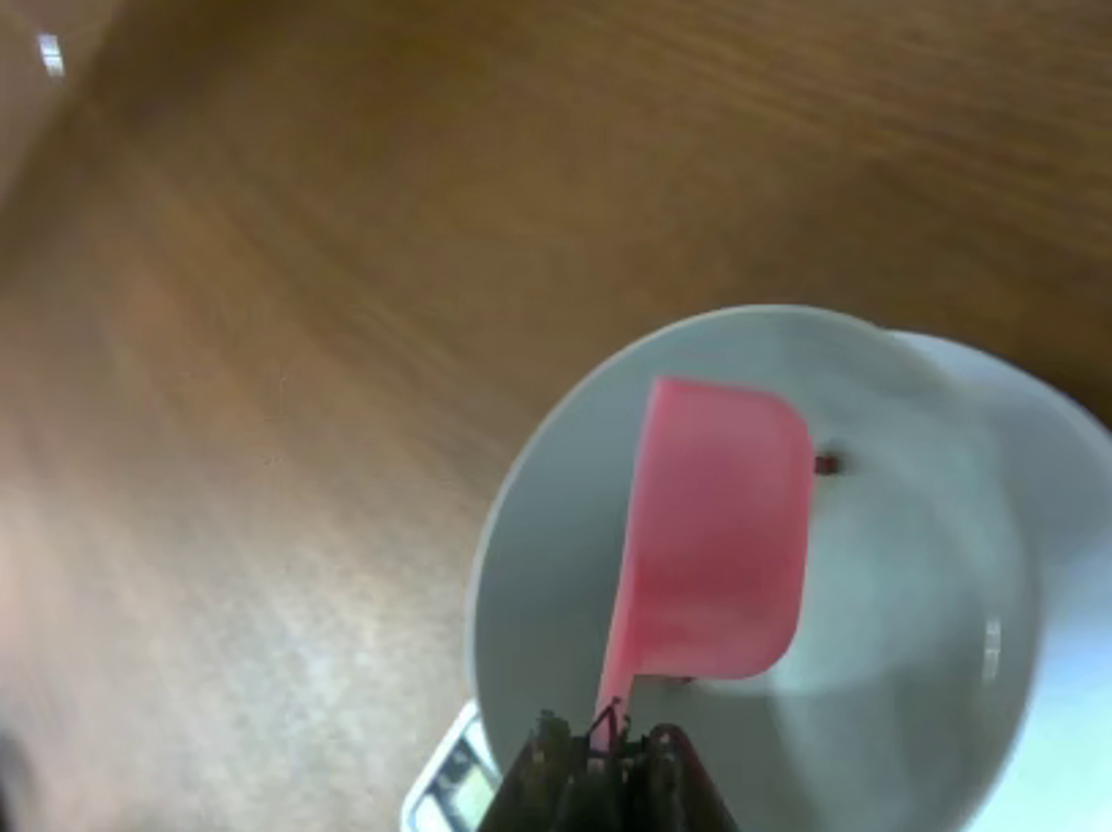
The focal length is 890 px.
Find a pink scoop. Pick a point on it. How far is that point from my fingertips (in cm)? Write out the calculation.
Where the fingertips would meet: at (624, 769), depth ≈ 9.5 cm
Pink scoop: at (708, 596), depth ≈ 10.9 cm
Forward = object depth - fingertip depth = 10.9 - 9.5 = 1.4 cm
Right of the fingertips ≈ 1.0 cm
Down from the fingertips ≈ -1.6 cm
Distance = √(forward² + right² + down²) = √(1.4² + 1.0² + (-1.6)²) = 2.3 cm
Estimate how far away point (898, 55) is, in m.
0.292
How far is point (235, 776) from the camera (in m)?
0.364
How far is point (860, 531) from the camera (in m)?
0.203
